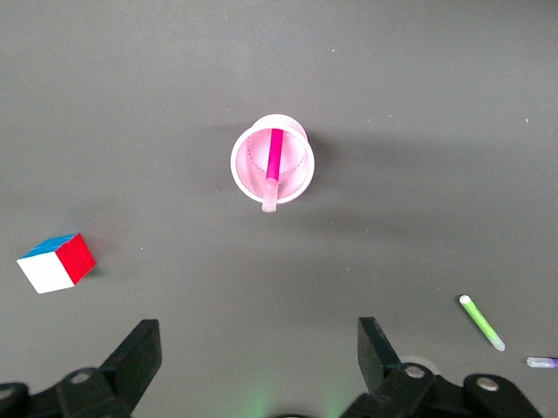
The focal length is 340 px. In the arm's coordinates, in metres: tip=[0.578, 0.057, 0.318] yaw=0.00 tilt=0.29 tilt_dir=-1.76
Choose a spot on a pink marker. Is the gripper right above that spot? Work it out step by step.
Pink marker: at (274, 166)
Spot straight below the gripper: (285, 181)
Gap right in the image ≈ -0.012 m
Gap up in the image ≈ 0.024 m
Image right, in the arm's axes = (cos(yaw), sin(yaw)) = (cos(0.00), sin(0.00)) = (1.000, 0.000)
Image up, in the arm's axes = (-sin(yaw), cos(yaw)) = (0.000, 1.000)
Move = gap right * image right + gap up * image up = -0.012 * (1.000, 0.000) + 0.024 * (0.000, 1.000) = (-0.012, 0.024) m
Target = tip + move = (0.578, 0.057) + (-0.012, 0.024) = (0.566, 0.081) m
Distance to move = sqrt((-0.012)^2 + 0.024^2) = 0.027 m
Lined up (within 0.02 m)? 0.027 >= 0.02, so no
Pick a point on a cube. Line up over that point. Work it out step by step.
Cube: at (57, 263)
Spot straight below the gripper: (285, 181)
Gap right in the image ≈ -0.326 m
Gap up in the image ≈ -0.117 m
Image right, in the arm's axes = (cos(yaw), sin(yaw)) = (cos(0.00), sin(0.00)) = (1.000, 0.000)
Image up, in the arm's axes = (-sin(yaw), cos(yaw)) = (0.000, 1.000)
Move = gap right * image right + gap up * image up = -0.326 * (1.000, 0.000) + (-0.117) * (0.000, 1.000) = (-0.326, -0.117) m
Target = tip + move = (0.578, 0.057) + (-0.326, -0.117) = (0.252, -0.060) m
Distance to move = sqrt((-0.326)^2 + (-0.117)^2) = 0.346 m
Lined up before moving (within 0.02 m)? 0.346 >= 0.02, so no
